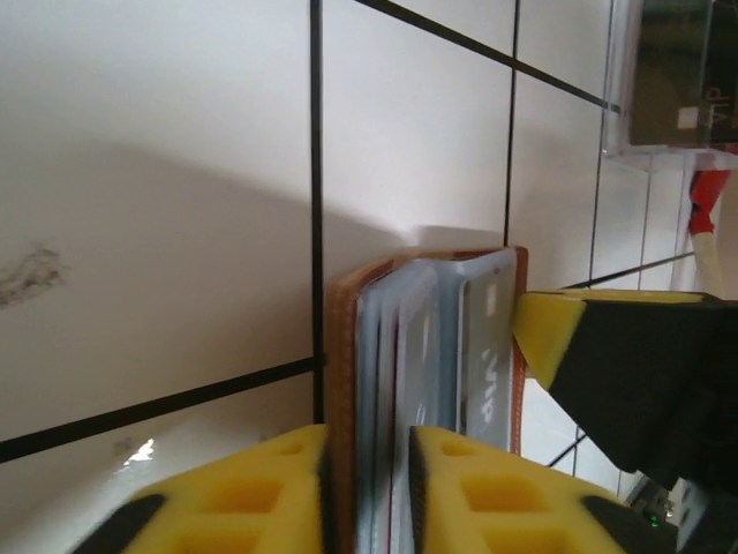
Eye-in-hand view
Q1. Need depth of the spot at column 525, row 426 from the camera. Tell me briefly.
A1. That's 22.6 cm.

Q2. What's the distance from my viewpoint to the spot at column 291, row 68? Tell me briefly.
A2. 11.1 cm or so.

Q3. In this image, which is closer: the spot at column 605, row 468 or the spot at column 630, row 319? Tell me briefly.
A3. The spot at column 630, row 319 is nearer.

